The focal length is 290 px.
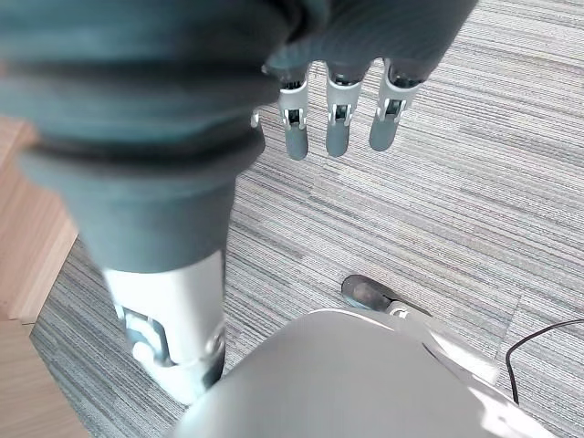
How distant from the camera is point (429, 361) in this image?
0.124 m

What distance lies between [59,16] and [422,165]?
2.070 ft

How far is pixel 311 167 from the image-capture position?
0.629 meters

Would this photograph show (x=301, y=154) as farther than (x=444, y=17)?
Yes

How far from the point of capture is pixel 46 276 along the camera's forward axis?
2.483 ft

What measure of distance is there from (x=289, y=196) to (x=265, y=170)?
8.8cm

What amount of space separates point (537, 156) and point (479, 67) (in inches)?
8.01

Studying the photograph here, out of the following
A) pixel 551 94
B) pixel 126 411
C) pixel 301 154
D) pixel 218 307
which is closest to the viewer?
pixel 218 307

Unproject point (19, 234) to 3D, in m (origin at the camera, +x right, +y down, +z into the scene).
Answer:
(-0.688, 0.002, 0.768)

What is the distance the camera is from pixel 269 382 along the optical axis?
8.2 cm

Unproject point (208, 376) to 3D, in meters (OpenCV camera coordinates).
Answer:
(-0.018, 0.037, 0.075)

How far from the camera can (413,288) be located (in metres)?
0.548

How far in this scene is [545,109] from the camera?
1.726 feet

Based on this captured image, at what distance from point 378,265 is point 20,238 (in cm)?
90.5

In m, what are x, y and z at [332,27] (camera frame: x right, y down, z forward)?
(0.012, -0.047, 0.065)

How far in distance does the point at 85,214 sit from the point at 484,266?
0.628 metres

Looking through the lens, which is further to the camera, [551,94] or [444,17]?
[551,94]

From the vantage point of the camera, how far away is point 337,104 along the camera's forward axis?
6.36 inches

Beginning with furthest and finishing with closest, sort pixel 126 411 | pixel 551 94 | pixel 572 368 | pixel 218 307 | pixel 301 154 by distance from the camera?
pixel 126 411 > pixel 551 94 > pixel 572 368 > pixel 301 154 > pixel 218 307

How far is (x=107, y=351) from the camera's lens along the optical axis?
2.351 ft

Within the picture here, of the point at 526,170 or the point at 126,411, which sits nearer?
the point at 526,170

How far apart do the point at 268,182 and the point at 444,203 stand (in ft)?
1.179

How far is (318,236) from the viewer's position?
60.6cm
